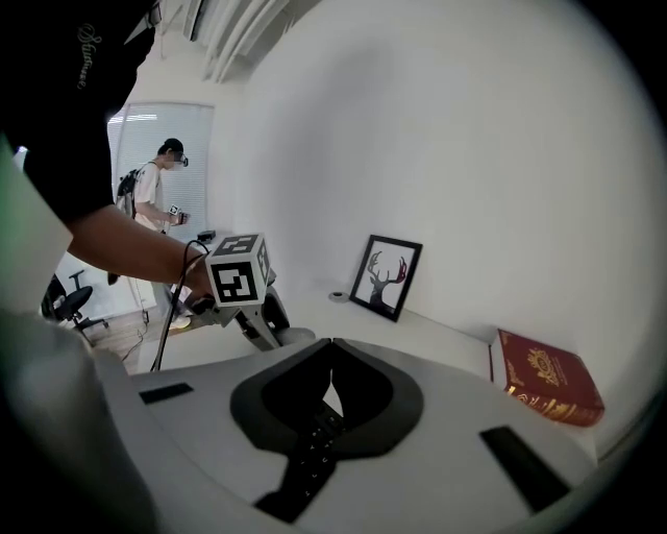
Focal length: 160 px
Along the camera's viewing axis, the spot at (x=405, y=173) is 0.353 m out.
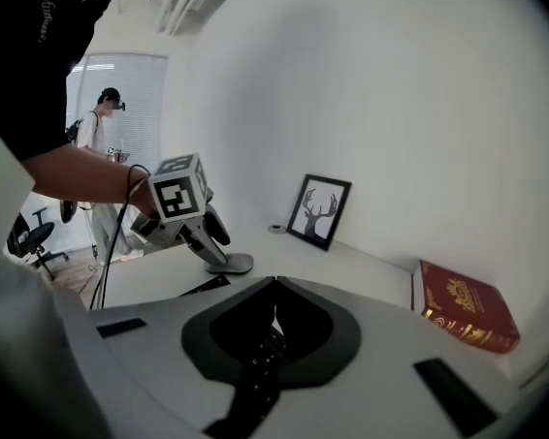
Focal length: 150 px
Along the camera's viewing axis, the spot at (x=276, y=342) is 0.165 m out.
